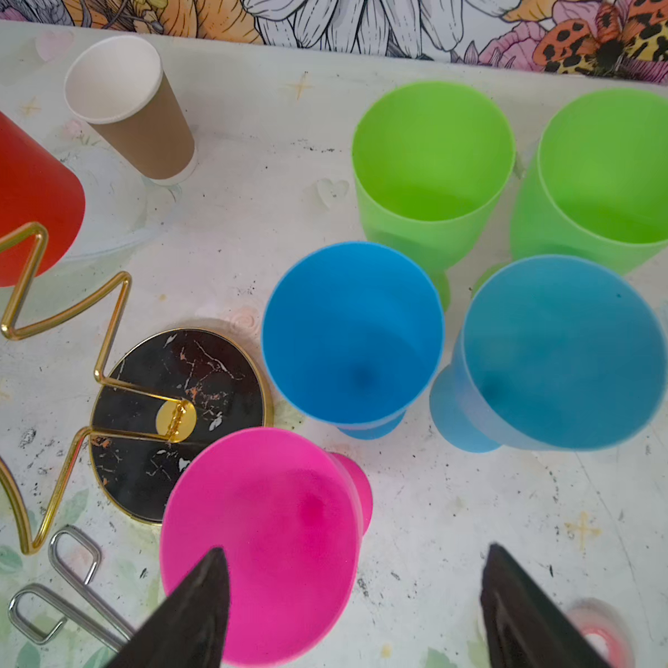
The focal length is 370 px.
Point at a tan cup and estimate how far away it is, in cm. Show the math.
Pixel: (119, 93)
Endpoints: (109, 143), (166, 78)
Apparent size = sqrt((166 - 109)**2 + (143 - 78)**2) = 86 px
True size ~ 7.3 cm
Distance = focal length * true size / apparent size = 370 * 7.3 / 86 = 31.4 cm
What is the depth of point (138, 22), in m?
0.48
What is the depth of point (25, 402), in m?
0.35
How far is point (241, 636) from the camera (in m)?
0.15
